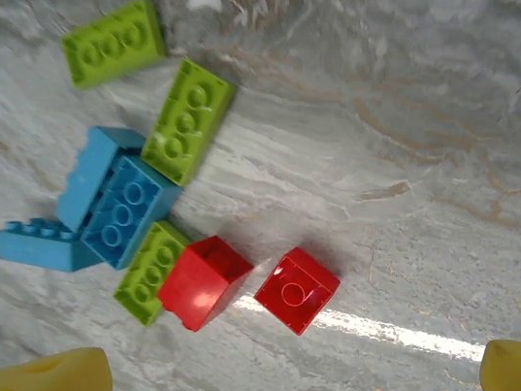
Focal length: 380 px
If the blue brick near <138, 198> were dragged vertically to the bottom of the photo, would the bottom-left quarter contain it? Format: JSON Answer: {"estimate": "yes"}
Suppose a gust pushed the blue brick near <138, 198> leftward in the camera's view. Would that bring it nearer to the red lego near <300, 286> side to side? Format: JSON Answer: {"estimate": "no"}
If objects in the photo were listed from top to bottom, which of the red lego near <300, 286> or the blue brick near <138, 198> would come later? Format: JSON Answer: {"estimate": "the red lego"}
